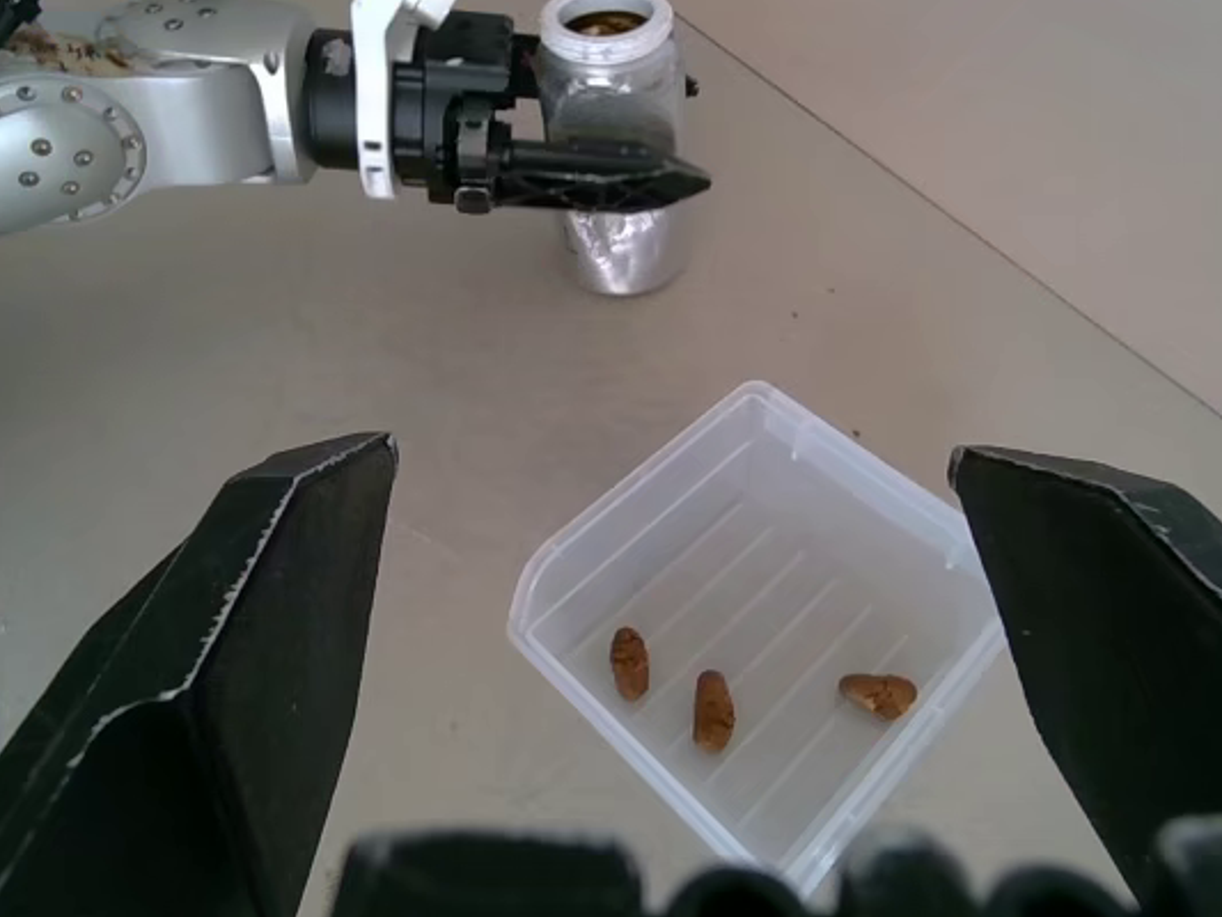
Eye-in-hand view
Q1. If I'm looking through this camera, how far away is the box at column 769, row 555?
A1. 28.7 cm.

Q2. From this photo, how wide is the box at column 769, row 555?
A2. 10.3 cm.

